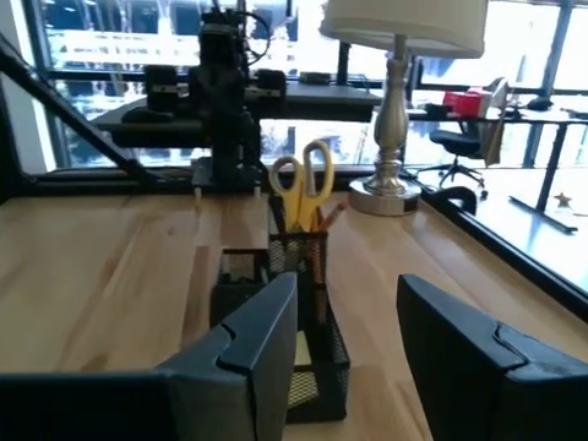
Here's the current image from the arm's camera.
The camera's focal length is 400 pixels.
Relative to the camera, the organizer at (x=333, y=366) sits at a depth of 10.5 inches.
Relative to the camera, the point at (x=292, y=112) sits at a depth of 41.7 inches.
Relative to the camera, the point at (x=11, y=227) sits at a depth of 22.8 inches.
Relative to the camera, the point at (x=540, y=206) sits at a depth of 125.9 inches.
